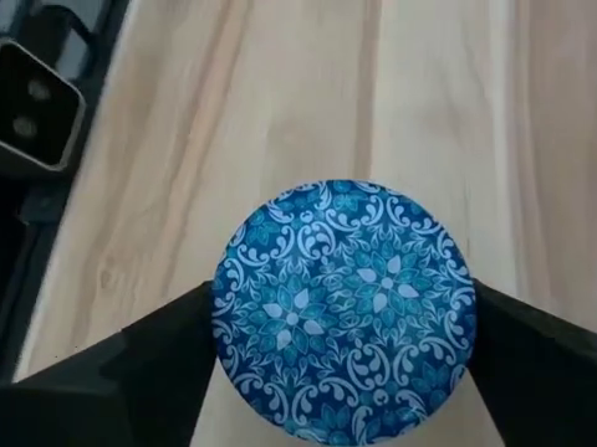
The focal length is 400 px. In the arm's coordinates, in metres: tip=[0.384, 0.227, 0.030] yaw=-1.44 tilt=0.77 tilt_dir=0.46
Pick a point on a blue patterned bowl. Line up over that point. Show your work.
Blue patterned bowl: at (342, 308)
Where the gripper would land: (337, 294)
Gap right in the picture ≈ 0.004 m
Gap up in the picture ≈ -0.006 m
Picture right, in the arm's axes = (cos(yaw), sin(yaw)) = (cos(-1.44), sin(-1.44)) = (0.130, -0.991)
Picture up, in the arm's axes = (-sin(yaw), cos(yaw)) = (0.991, 0.130)
Move = gap right × picture right + gap up × picture up = 0.004 × (0.130, -0.991) + (-0.006) × (0.991, 0.130) = (-0.005, -0.005) m
New position = tip + move = (0.384, 0.227) + (-0.005, -0.005) = (0.379, 0.222) m
Distance to move = √((-0.005)² + (-0.005)²) = 0.007 m
Lined up already (within 0.02 m)? 0.007 < 0.02, so yes
